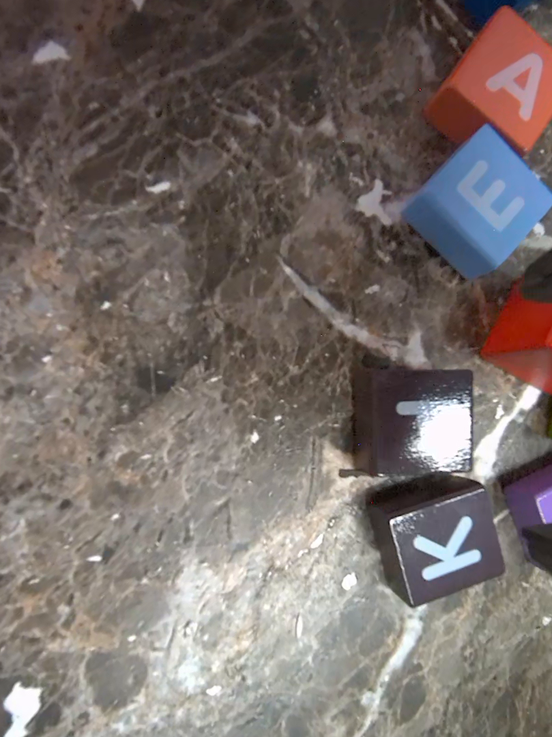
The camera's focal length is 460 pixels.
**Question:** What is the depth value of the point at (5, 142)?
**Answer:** roughly 5.2 inches

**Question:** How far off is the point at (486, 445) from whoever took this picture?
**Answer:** roughly 5.9 inches

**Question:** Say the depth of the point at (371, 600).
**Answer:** roughly 5.4 inches

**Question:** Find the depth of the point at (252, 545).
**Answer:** roughly 5.2 inches

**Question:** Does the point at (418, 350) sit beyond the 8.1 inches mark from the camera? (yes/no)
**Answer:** no

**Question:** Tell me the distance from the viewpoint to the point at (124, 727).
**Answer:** roughly 4.8 inches

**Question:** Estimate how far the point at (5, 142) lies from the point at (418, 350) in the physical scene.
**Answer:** roughly 4.9 inches

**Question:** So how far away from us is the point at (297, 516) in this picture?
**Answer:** roughly 5.4 inches

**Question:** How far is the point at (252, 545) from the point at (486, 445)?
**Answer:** roughly 3.1 inches

